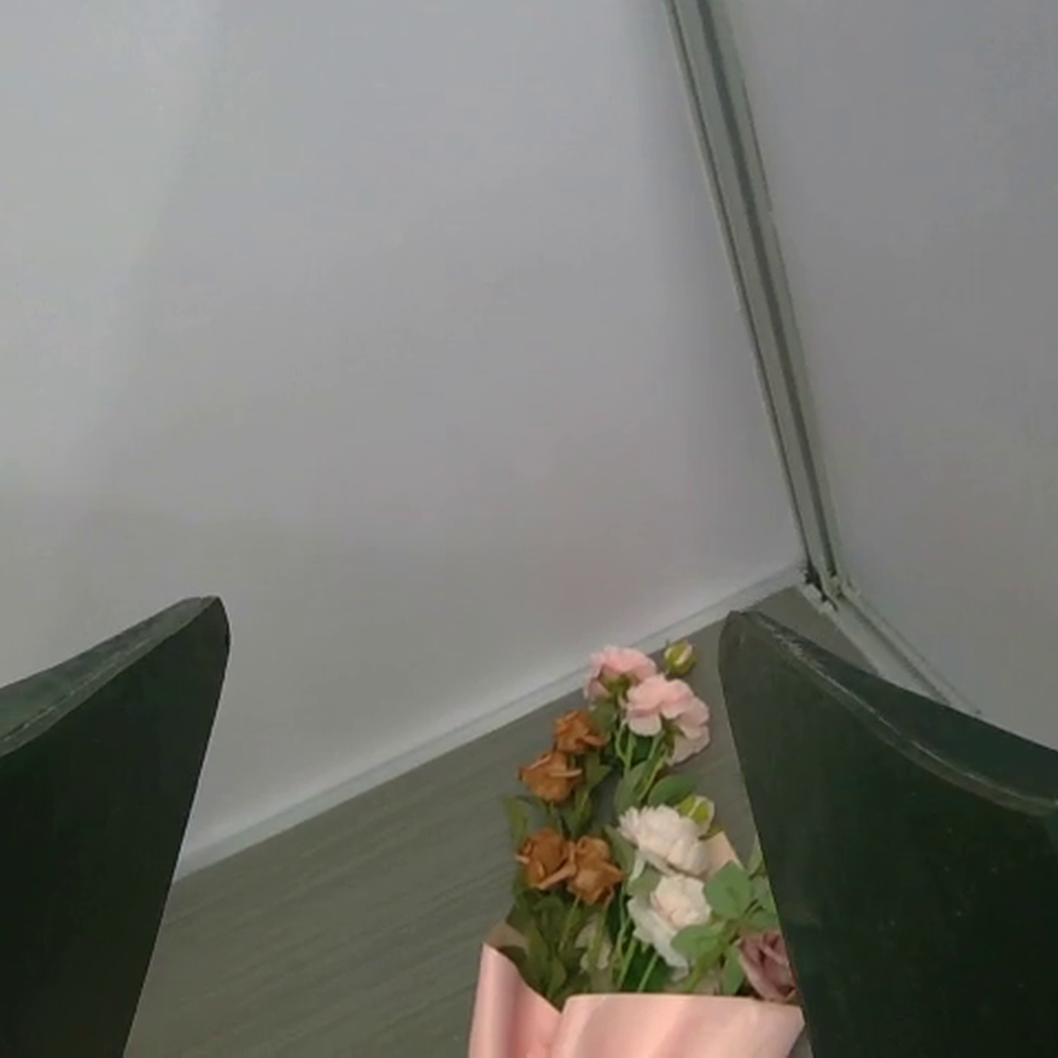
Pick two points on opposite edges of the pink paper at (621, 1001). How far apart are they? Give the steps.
True size ≈ 17.4 cm
Endpoints: (477, 1001), (761, 1001)
Size in the image = 761 - 477 = 284 px
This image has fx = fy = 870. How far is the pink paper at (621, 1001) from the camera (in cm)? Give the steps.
Distance = focal length · true size / size in the image = 870 · 17.4 / 284 = 53.3 cm
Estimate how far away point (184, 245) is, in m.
0.605
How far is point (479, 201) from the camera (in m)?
0.633
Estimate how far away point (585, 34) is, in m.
0.590
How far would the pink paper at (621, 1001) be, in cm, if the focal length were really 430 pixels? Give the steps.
Distance = focal length · true size / size in the image = 430 · 17.4 / 284 = 26.3 cm
